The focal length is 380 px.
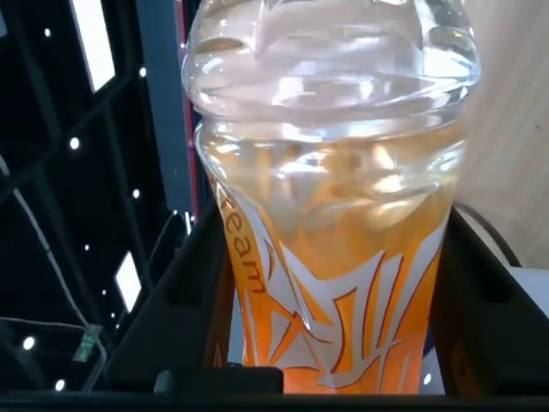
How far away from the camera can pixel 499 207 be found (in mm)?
257

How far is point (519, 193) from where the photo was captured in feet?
0.767

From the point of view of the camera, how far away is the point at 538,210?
213mm

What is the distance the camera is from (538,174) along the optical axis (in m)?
0.217

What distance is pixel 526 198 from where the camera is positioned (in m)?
0.226

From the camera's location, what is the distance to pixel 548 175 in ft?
0.681

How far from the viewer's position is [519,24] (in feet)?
0.846

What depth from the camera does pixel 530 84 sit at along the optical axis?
0.782 feet
